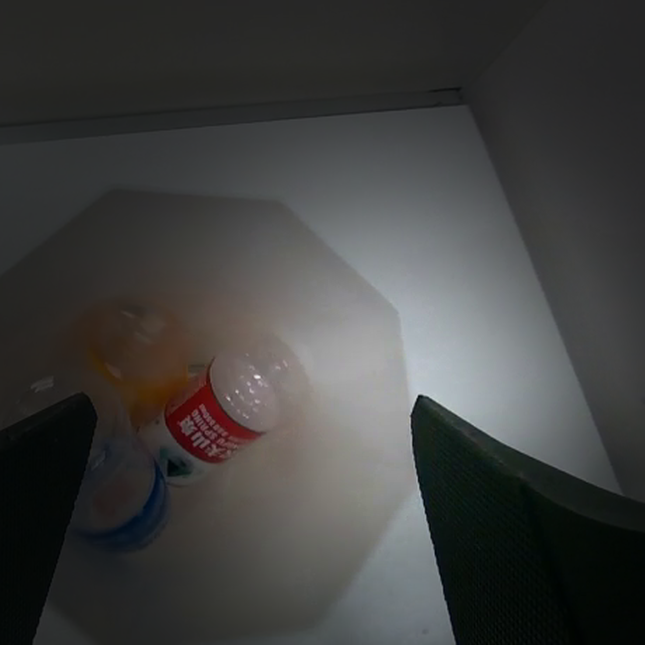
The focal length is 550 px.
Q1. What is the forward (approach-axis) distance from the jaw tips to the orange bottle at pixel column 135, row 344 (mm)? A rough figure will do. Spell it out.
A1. One hundred fifty-nine millimetres

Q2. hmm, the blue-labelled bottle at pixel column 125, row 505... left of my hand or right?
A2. Left

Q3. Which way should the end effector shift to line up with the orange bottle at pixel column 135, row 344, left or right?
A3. Left

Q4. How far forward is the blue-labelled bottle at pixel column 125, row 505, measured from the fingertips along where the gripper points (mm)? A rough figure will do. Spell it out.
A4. Fifty-seven millimetres

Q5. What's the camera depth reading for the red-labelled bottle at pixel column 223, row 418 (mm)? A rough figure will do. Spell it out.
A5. Three hundred sixty-six millimetres

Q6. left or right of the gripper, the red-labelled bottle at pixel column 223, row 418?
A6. Left

